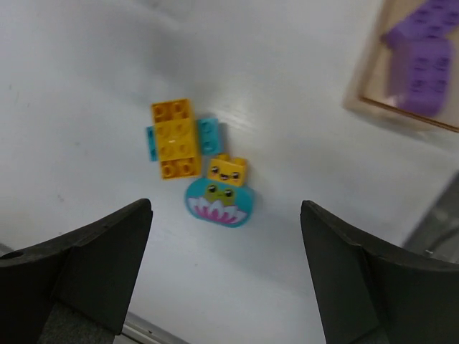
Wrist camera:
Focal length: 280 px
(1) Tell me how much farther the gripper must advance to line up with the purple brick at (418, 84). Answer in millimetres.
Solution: 107 millimetres
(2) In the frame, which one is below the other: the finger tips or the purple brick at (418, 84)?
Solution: the finger tips
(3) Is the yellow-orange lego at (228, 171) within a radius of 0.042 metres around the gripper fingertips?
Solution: no
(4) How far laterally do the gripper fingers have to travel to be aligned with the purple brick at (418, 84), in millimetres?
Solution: right: 145 millimetres
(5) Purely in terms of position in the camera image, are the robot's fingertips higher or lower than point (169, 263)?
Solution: higher
